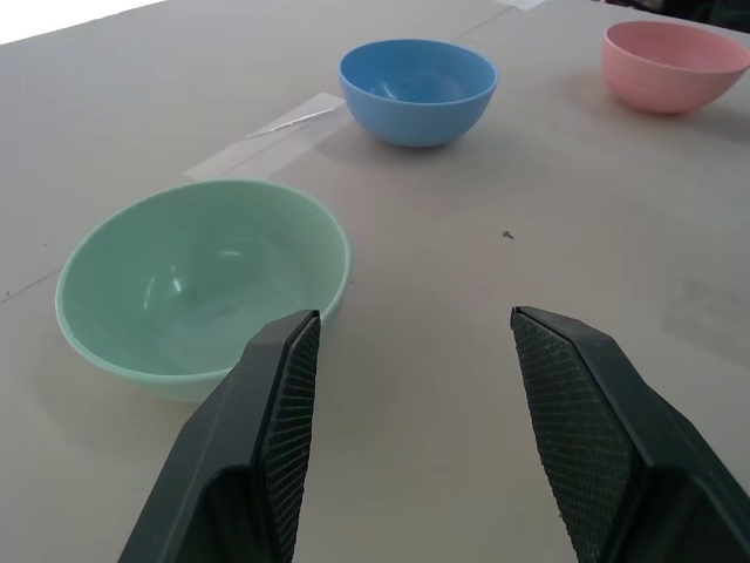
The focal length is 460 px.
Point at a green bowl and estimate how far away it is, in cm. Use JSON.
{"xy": [170, 286], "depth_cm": 26.7}
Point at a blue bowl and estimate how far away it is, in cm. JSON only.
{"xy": [417, 93], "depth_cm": 44.1}
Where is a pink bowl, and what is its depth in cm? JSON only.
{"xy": [662, 67], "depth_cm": 40.2}
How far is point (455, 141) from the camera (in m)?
0.412
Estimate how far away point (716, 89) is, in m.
0.419
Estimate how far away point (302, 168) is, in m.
0.384
